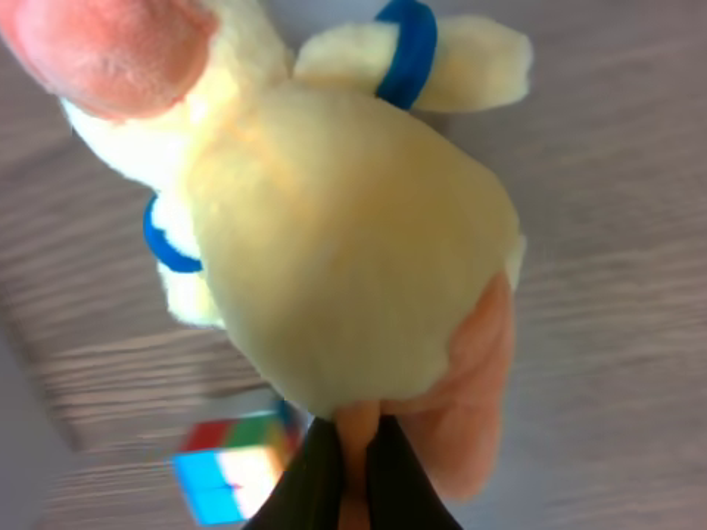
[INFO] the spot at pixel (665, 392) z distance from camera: 27.8 centimetres
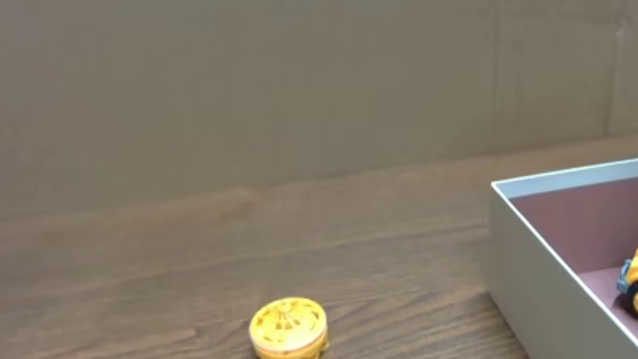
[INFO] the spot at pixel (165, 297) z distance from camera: 43.7 centimetres
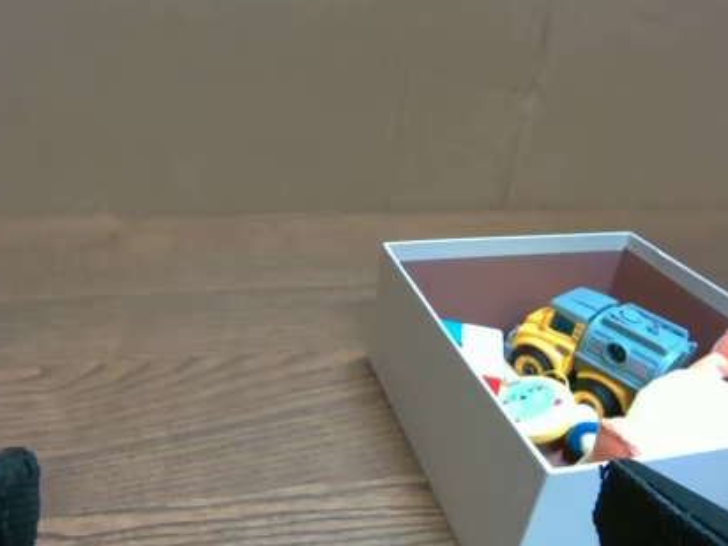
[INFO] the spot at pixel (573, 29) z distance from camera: 60.7 centimetres
